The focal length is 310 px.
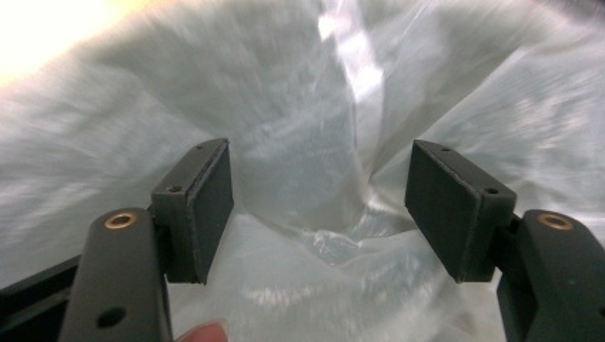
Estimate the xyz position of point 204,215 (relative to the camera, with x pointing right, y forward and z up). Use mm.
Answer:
(-27, 85, -12)

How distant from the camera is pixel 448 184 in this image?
0.089 meters

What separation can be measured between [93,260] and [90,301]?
0.012m

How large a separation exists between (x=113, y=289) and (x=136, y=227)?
0.76 inches

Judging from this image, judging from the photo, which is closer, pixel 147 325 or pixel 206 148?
pixel 147 325

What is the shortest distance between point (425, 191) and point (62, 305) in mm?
104

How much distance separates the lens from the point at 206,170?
0.089 m

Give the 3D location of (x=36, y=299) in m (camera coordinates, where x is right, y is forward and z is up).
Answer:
(-0.058, 0.067, -0.028)

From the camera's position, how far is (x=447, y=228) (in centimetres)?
9.0

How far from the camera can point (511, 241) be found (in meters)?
0.073

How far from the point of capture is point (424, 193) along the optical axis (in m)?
0.106

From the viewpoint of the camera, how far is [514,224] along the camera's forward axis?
3.09 inches

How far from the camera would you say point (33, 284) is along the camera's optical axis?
0.066 metres

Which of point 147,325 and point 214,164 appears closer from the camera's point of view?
point 147,325

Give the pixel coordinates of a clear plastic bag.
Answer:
(300, 128)

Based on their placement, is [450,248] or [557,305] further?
[450,248]

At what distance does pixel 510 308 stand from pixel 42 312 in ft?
0.335

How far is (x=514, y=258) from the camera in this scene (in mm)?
72
